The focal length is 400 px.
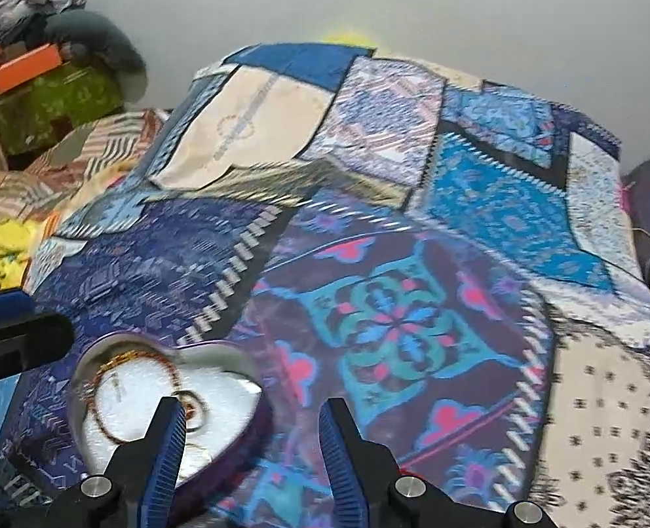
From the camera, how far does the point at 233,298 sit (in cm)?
25.5

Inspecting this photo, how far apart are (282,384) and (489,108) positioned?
589 millimetres

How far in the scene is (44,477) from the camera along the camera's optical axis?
152mm

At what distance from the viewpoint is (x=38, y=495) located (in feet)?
0.470

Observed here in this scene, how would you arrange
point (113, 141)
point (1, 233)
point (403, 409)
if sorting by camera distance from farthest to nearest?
point (113, 141), point (1, 233), point (403, 409)

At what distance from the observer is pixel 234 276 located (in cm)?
26.5

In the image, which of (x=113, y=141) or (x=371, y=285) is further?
(x=113, y=141)

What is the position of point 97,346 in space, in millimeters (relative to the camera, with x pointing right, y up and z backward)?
(-121, -43, -189)

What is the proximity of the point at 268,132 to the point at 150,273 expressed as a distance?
368mm

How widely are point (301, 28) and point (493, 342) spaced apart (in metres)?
1.380

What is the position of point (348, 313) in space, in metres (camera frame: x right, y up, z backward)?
(0.014, -0.029, -0.240)

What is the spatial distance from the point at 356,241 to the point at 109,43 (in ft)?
5.134

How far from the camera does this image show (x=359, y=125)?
57.9 centimetres

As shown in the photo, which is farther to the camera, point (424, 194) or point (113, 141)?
point (113, 141)

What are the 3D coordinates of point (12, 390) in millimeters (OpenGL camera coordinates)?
(-221, -87, -215)

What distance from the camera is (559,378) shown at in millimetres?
212

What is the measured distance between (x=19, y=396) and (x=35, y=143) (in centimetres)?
156.6

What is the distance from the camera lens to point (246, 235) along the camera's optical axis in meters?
0.282

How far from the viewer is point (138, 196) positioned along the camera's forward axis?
38.5 centimetres

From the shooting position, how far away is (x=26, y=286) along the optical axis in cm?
34.1

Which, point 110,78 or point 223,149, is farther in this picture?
point 110,78

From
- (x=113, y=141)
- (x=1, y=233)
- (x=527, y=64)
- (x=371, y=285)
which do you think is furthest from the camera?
(x=527, y=64)

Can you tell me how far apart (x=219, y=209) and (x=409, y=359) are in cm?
18.5
